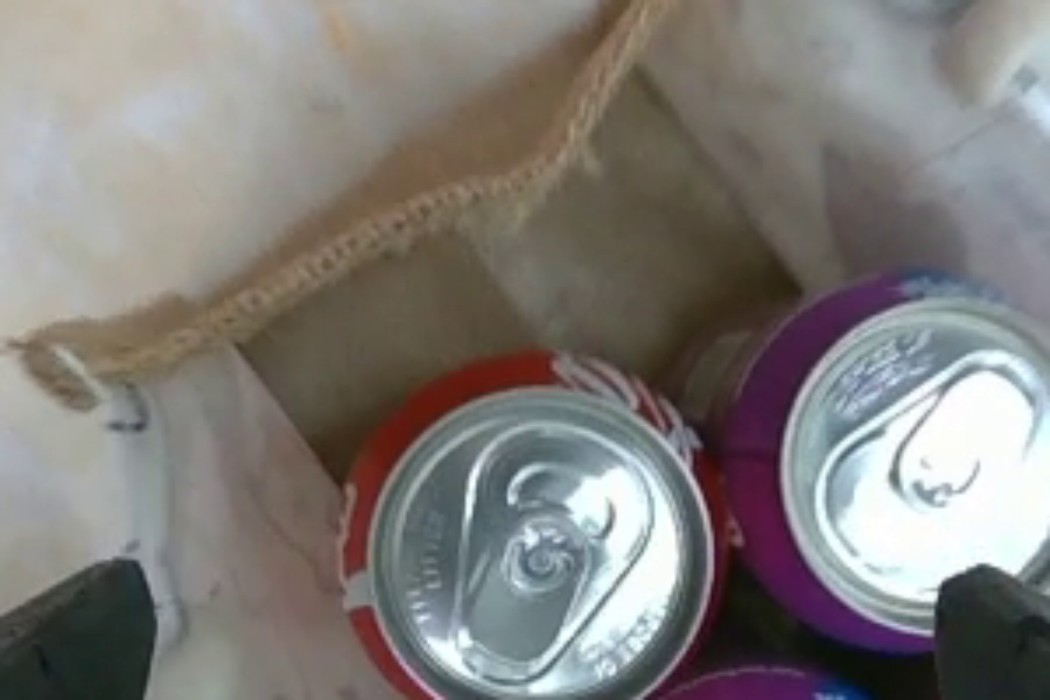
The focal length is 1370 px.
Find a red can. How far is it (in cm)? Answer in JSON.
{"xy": [537, 516], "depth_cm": 21.4}
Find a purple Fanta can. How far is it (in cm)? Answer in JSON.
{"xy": [911, 435], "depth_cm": 21.9}
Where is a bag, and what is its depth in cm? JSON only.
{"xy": [855, 75], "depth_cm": 22.7}
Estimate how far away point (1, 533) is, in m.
0.321
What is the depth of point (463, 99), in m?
0.326
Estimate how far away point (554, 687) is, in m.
0.216
